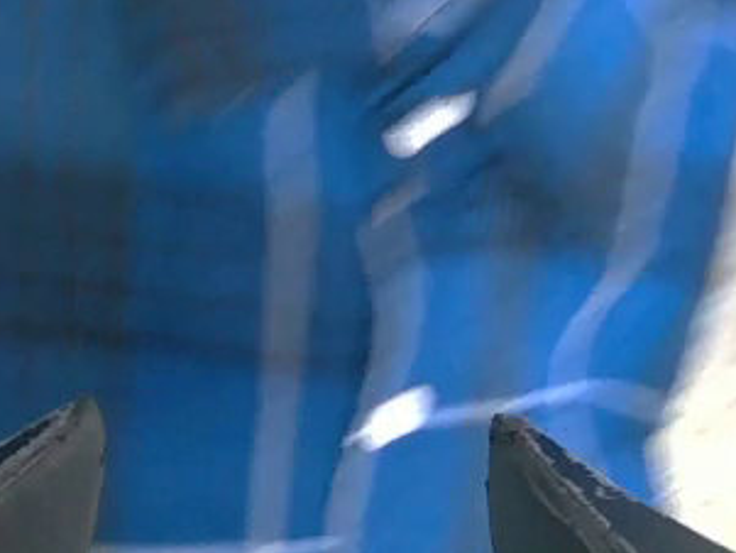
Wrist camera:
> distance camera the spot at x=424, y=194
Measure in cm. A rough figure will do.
Maybe 23 cm.
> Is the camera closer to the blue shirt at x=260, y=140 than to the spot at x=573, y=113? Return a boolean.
true
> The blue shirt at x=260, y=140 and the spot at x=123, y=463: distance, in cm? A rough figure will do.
Just about 8 cm.
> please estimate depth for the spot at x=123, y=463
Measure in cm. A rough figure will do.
21 cm from the camera.
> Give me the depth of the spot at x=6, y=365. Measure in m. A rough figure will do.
Maybe 0.19 m.
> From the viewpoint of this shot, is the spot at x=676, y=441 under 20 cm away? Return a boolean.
false
